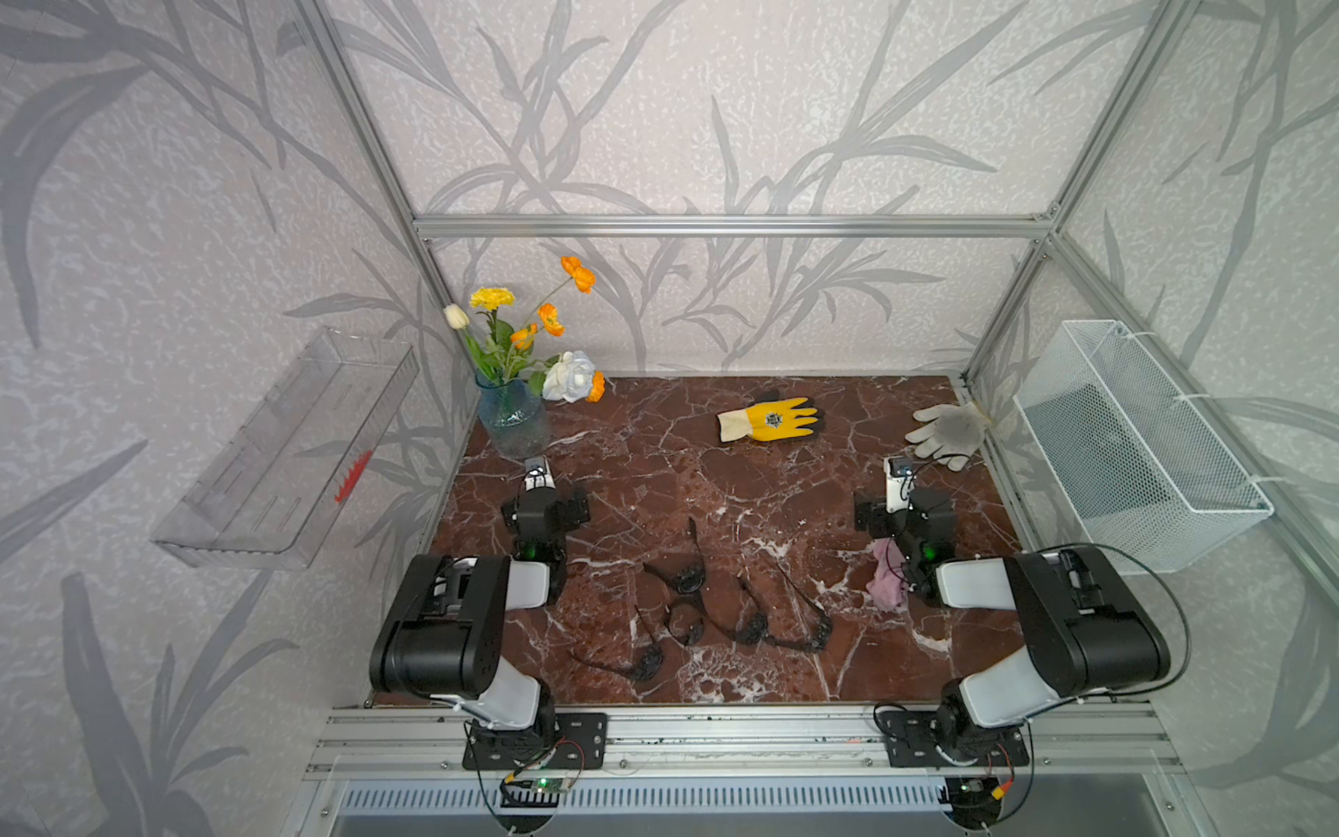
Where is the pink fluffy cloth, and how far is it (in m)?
(888, 586), 0.848 m
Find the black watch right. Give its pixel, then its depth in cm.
(819, 642), 80.3 cm
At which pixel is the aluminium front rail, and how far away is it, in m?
(832, 742), 0.761 m
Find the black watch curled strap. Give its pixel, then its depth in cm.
(687, 620), 86.8 cm
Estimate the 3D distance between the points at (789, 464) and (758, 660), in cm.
39.5
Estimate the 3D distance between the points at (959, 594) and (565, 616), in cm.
61.2
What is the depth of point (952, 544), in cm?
74.2
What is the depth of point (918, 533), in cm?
75.7
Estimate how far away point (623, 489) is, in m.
1.037
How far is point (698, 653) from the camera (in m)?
0.835
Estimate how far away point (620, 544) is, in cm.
95.8
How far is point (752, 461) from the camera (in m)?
1.082
